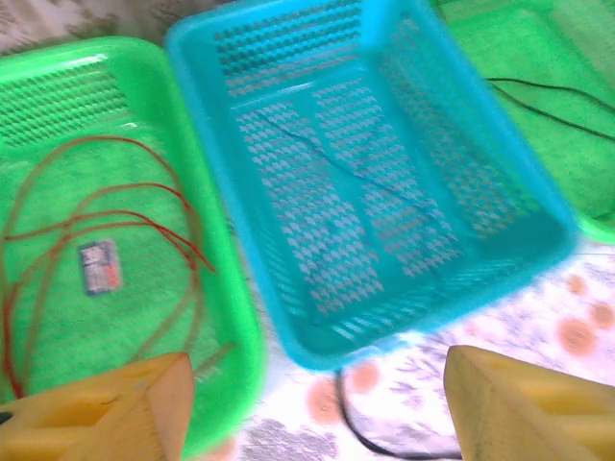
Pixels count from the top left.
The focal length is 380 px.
What's the straight distance from the blue basket at 404,58 over to the spot at 483,381, in mm? Roughly is fine. -> about 420 millimeters
Less than 180 millimeters between the lens and the blue basket at 404,58? Answer yes or no. -> no
The spot at 483,381 and the spot at 209,390: which of them is farther from the lens? -> the spot at 209,390
depth of the spot at 233,369
Give it in mm. Roughly is fine. -> about 279 millimeters
Camera distance of the spot at 289,276, in mm? Roughly is fine. -> about 382 millimeters
